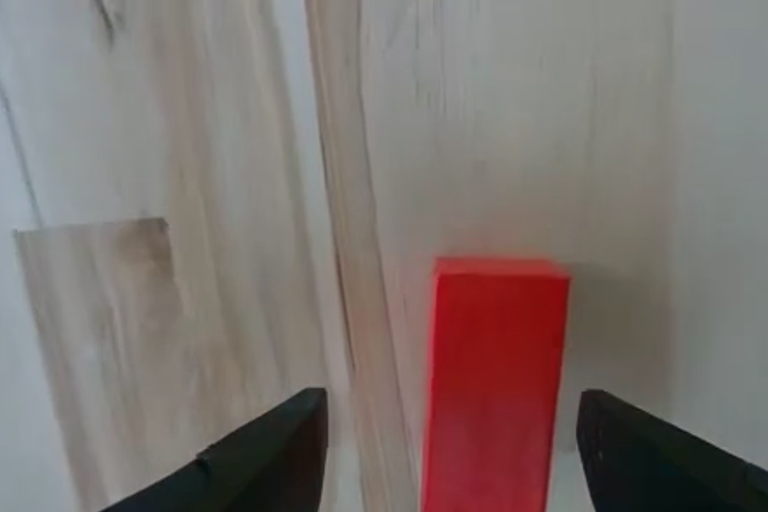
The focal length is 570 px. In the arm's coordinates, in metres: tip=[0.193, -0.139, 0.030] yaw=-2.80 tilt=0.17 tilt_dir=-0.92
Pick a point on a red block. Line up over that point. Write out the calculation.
Red block: at (500, 308)
Going straight down, the gripper lands at: (462, 392)
Offset right in the picture ~ 0.009 m
Offset up in the picture ~ 0.018 m
Picture right, in the arm's axes = (cos(yaw), sin(yaw)) = (cos(-2.80), sin(-2.80)) = (-0.942, -0.335)
Picture up, in the arm's axes = (-sin(yaw), cos(yaw)) = (0.335, -0.942)
Move = offset right * picture right + offset up * picture up = 0.009 * (-0.942, -0.335) + 0.018 * (0.335, -0.942) = (-0.002, -0.020) m
Goal = tip + move = (0.193, -0.139) + (-0.002, -0.020) = (0.191, -0.159) m
Length of the move = sqrt((-0.002)**2 + (-0.020)**2) = 0.02010 m
Lined up to begin with (within 0.02 m)? 0.02010 >= 0.02, so no
